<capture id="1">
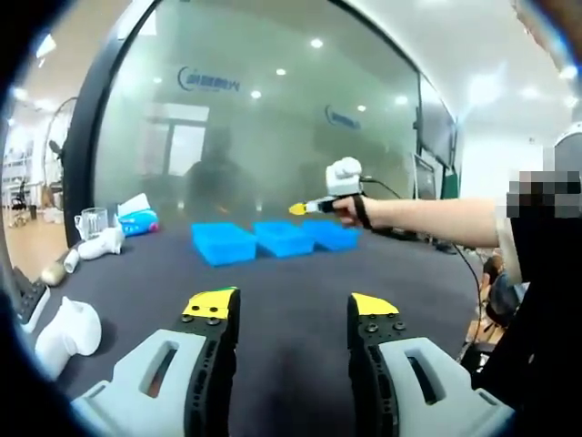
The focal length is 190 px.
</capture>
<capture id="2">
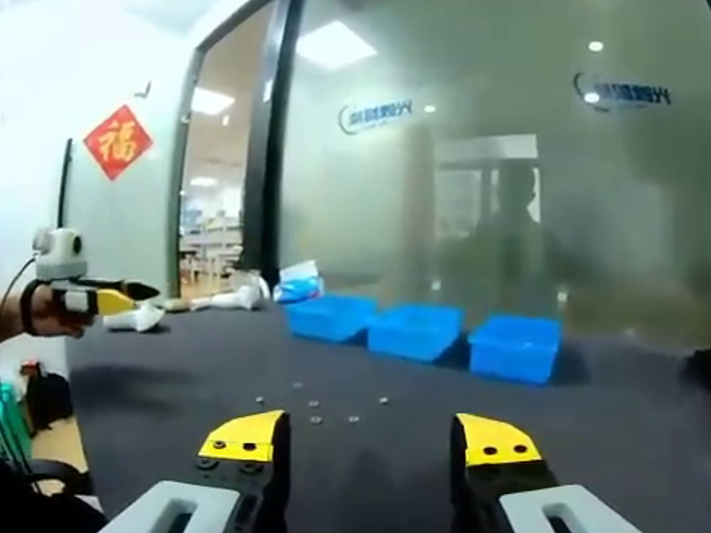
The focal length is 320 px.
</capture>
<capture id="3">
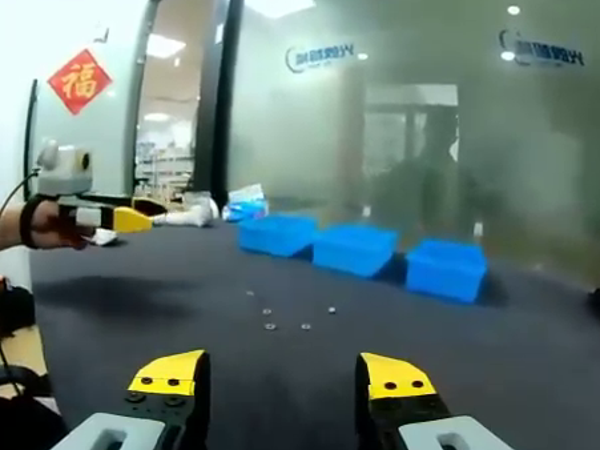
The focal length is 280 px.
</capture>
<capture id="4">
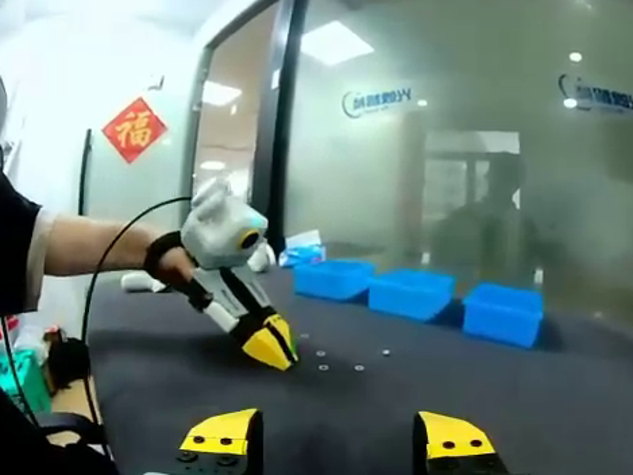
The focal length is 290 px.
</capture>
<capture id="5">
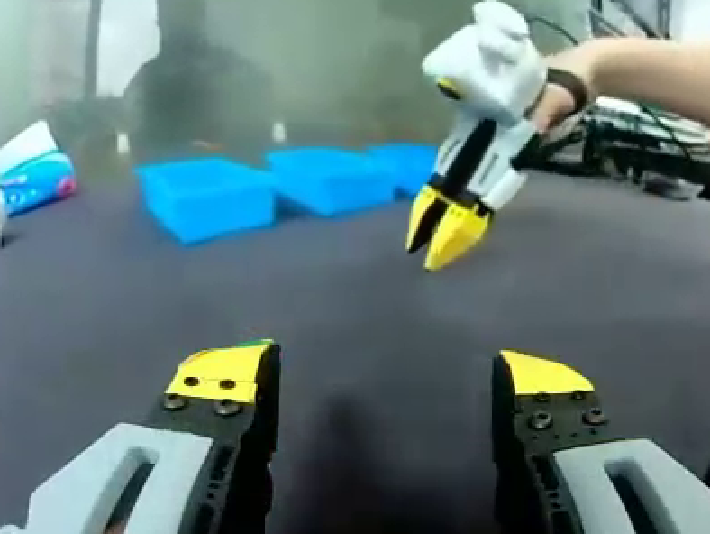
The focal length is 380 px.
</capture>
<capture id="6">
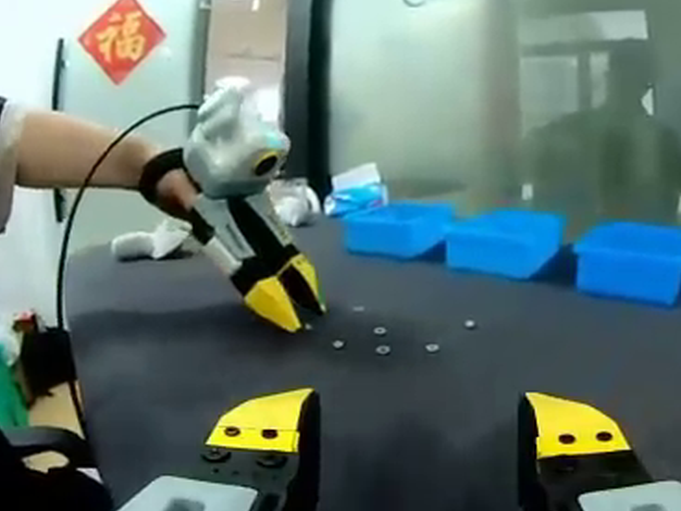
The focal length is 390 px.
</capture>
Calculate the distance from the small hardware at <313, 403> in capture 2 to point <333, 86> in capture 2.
Around 91.7 cm, point to point.
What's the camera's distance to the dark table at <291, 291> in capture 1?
It's roughly 32.5 cm from the lens.
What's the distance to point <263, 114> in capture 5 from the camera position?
Maybe 62.5 cm.
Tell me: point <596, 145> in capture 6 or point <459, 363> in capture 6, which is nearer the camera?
That would be point <459, 363> in capture 6.
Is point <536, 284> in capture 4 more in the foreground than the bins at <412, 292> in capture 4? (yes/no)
No.
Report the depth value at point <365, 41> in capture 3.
64.8 cm or so.
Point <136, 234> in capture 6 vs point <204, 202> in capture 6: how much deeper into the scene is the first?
That's about 27.3 cm.
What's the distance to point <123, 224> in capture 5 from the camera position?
Approximately 43.1 cm.
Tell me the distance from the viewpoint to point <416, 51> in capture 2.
Around 70.4 cm.
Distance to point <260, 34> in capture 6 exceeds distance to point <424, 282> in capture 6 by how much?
88.0 cm, approximately.
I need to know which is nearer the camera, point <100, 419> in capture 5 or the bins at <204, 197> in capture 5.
The closer one is point <100, 419> in capture 5.
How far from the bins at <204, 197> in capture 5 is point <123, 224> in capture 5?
approx 17.9 cm
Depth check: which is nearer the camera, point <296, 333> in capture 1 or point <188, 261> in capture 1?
Point <296, 333> in capture 1.
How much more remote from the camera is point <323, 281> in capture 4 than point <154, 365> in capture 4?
Something like 28.6 cm.
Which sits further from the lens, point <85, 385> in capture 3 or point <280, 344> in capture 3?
Point <280, 344> in capture 3 is the farther one.
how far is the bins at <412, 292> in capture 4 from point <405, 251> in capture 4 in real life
Estimated: 33.2 cm.
